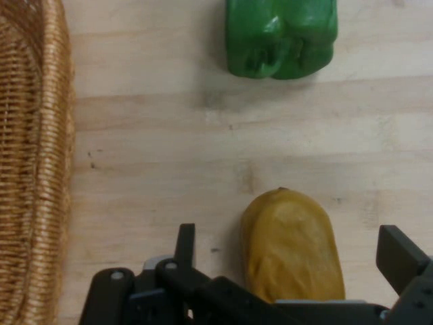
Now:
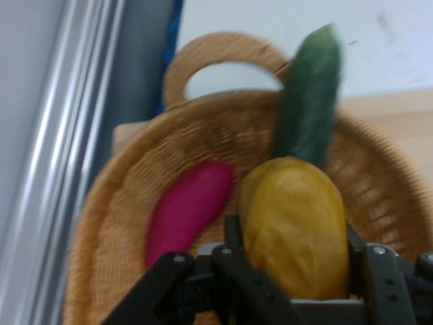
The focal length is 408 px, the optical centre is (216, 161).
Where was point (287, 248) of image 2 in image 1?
moved
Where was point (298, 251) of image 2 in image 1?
moved
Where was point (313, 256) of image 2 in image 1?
moved
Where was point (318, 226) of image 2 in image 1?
moved
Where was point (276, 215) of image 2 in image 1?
moved
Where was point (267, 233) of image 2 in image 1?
moved
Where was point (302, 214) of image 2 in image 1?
moved
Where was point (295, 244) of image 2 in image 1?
moved
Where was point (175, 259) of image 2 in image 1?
on the gripper
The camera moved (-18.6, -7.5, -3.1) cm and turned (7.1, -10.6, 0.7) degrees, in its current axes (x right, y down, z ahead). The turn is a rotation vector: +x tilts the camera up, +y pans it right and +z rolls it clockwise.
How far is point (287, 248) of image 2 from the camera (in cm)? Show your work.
In image 1: it moved, so can't triangulate
Depth ≈ 13.7 cm
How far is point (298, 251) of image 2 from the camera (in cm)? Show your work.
In image 1: it moved, so can't triangulate
Depth ≈ 13.7 cm
